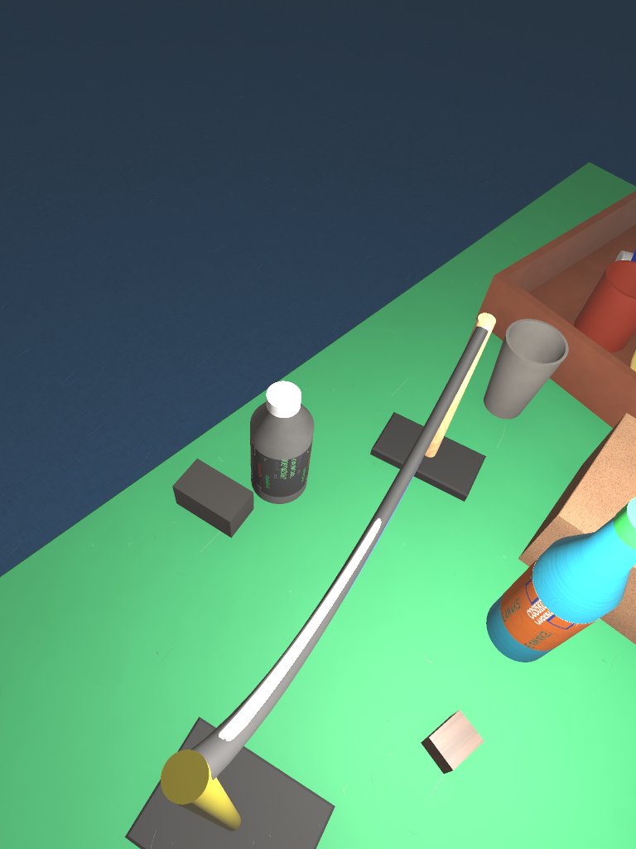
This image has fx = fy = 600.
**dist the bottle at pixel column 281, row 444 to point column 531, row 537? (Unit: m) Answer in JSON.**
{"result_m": 0.282}

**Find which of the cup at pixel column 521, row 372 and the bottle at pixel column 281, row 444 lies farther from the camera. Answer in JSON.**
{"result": "cup"}

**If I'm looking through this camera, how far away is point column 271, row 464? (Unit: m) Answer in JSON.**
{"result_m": 0.549}

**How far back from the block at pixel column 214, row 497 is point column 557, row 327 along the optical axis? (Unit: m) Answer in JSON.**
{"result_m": 0.124}

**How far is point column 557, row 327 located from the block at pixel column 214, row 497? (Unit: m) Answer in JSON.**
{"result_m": 0.436}

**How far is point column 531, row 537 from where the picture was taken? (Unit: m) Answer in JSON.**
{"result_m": 0.612}

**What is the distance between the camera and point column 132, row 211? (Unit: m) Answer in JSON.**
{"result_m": 1.821}

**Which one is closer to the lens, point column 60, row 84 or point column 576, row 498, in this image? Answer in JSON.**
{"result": "point column 576, row 498"}

